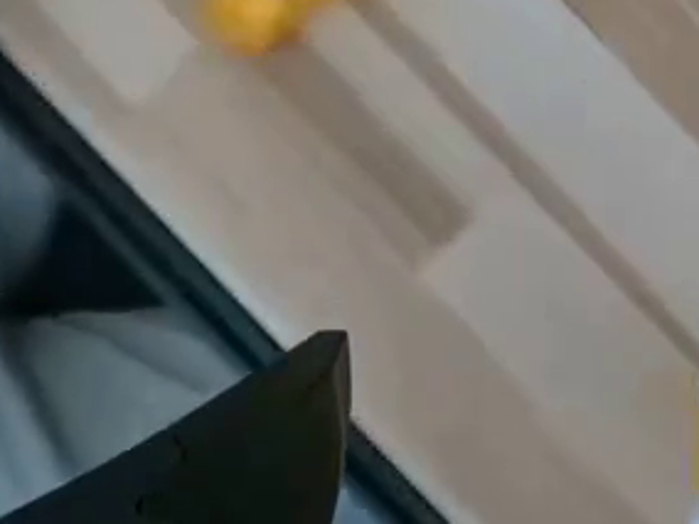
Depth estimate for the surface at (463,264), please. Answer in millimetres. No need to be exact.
247 mm
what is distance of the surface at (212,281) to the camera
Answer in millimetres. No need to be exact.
284 mm
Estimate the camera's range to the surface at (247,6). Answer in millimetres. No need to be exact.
231 mm
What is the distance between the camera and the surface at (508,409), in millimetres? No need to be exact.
256 mm
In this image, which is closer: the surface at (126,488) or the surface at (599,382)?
the surface at (126,488)
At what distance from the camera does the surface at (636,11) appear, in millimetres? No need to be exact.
204 mm
